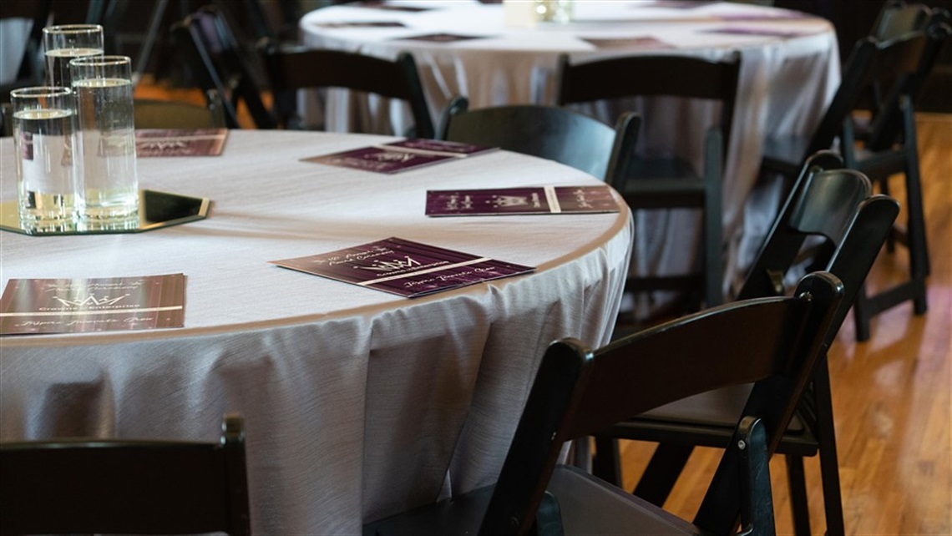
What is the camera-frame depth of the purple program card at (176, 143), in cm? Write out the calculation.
Edges: (135, 143), (226, 142)
Actual size across the view ≈ 14.1 cm
Apparent size = sqrt((226 - 135)^2 + (143 - 142)^2) = 91 px
Focal length ≈ 2250 px
Distance from the camera = focal length * actual size / apparent size = 2250 * 14.1 / 91 = 348.6 cm
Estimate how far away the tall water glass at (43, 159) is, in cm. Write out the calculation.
Edges: (43, 86), (43, 232)
Actual size across the view ≈ 18.6 cm
Apparent size = 232 - 86 = 146 px
Distance from the camera = focal length * actual size / apparent size = 2250 * 18.6 / 146 = 286.6 cm
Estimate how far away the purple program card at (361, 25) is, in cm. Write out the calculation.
Edges: (317, 24), (405, 25)
Actual size across the view ≈ 20.9 cm
Apparent size = sqrt((405 - 317)^2 + (25 - 24)^2) = 88 px
Distance from the camera = focal length * actual size / apparent size = 2250 * 20.9 / 88 = 534.4 cm
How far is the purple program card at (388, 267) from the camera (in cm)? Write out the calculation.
Edges: (272, 262), (535, 269)
Actual size across the view ≈ 32.0 cm
Apparent size = sqrt((535 - 272)^2 + (269 - 262)^2) = 263 px
Distance from the camera = focal length * actual size / apparent size = 2250 * 32.0 / 263 = 273.8 cm
